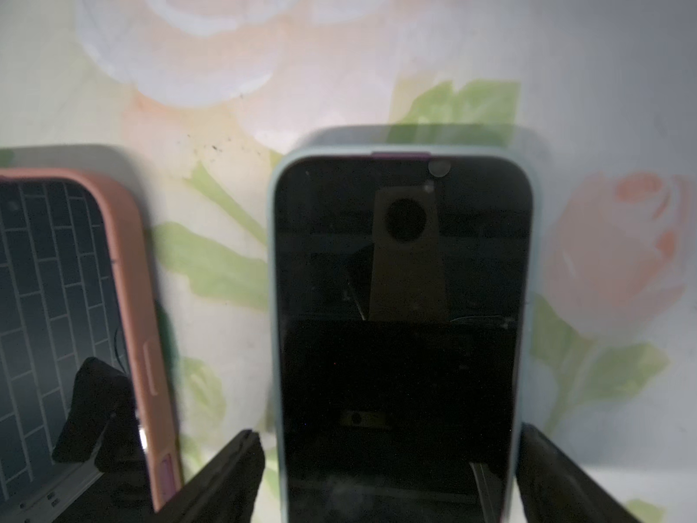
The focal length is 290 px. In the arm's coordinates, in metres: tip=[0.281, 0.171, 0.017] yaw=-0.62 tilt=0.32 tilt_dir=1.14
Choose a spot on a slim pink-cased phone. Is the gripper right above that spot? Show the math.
Slim pink-cased phone: pixel (115, 200)
Going straight down, the gripper lands at: (382, 425)
Gap right in the picture ≈ -0.076 m
Gap up in the picture ≈ 0.070 m
Picture right, in the arm's axes = (cos(yaw), sin(yaw)) = (cos(-0.62), sin(-0.62)) = (0.814, -0.581)
Picture up, in the arm's axes = (-sin(yaw), cos(yaw)) = (0.581, 0.814)
Move = gap right × picture right + gap up × picture up = -0.076 × (0.814, -0.581) + 0.070 × (0.581, 0.814) = (-0.021, 0.101) m
New position = tip + move = (0.281, 0.171) + (-0.021, 0.101) = (0.260, 0.272) m
Distance to move = √((-0.021)² + 0.101²) = 0.103 m
Lined up (within 0.02 m)? 0.103 ≥ 0.02, so no
